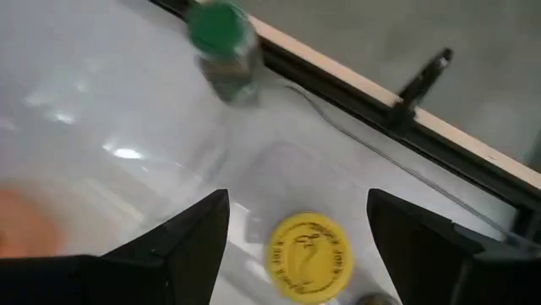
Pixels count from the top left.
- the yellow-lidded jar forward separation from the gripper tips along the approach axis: 29 mm
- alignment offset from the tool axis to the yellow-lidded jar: 9 mm to the right and 55 mm down
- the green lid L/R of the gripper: left
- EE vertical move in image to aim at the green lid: up
